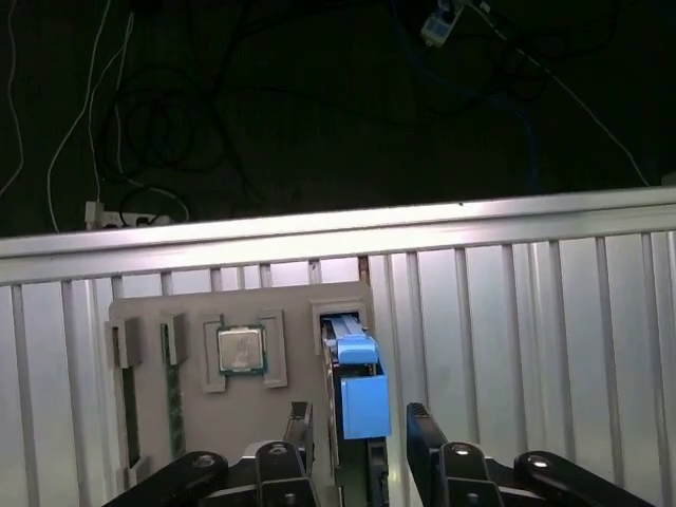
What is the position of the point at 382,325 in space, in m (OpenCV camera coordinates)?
(0.037, 0.054, 0.340)

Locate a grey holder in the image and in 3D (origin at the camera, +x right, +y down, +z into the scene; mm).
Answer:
(244, 424), at (-74, 130, 328)

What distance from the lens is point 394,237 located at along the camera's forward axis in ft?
1.12

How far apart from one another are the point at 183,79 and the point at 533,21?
40.06 inches

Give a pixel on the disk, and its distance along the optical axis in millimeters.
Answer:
[359,396], 180 millimeters

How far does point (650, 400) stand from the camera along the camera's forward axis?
346 mm

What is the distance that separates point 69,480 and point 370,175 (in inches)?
39.04

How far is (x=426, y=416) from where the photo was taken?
0.14 meters

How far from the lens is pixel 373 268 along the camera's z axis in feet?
1.12

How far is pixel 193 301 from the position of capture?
0.33 m

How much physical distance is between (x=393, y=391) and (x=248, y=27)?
1.16 m

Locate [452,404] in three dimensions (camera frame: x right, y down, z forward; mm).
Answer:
(94, 119, 342)

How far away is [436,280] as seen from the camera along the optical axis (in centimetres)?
34.2

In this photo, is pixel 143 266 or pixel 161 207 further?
pixel 161 207

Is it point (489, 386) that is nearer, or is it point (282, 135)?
point (489, 386)

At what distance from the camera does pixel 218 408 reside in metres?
0.33

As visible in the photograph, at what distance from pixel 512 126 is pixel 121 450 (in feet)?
4.02

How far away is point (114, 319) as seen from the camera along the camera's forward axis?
305mm

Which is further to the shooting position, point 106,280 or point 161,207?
point 161,207
